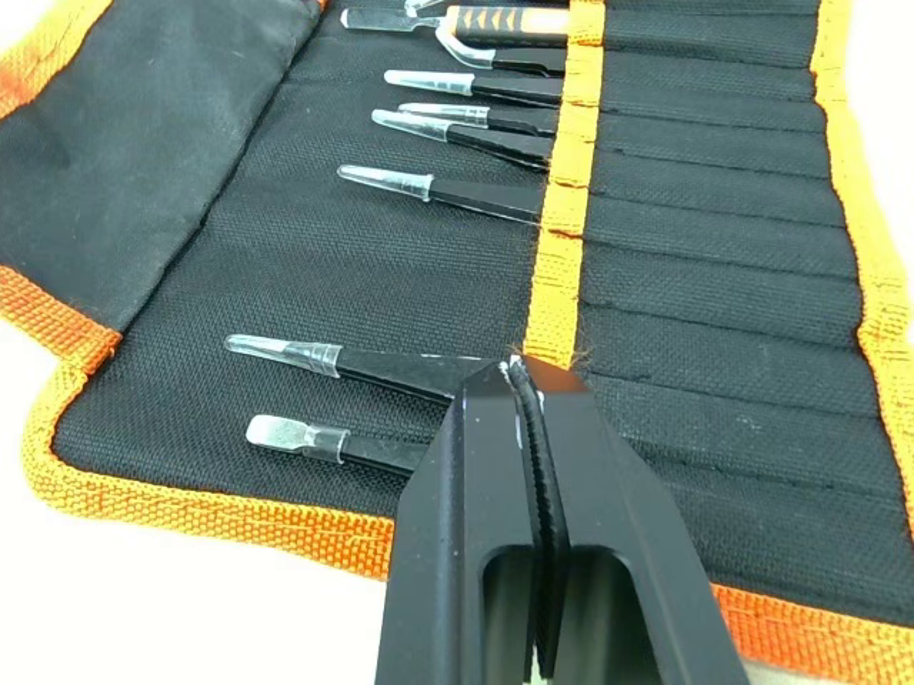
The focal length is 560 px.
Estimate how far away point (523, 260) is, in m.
0.123
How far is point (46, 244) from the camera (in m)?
0.131
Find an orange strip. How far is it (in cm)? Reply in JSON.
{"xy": [46, 50], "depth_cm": 16.0}
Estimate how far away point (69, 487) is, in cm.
10.0
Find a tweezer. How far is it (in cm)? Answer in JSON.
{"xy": [516, 203], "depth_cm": 13.0}
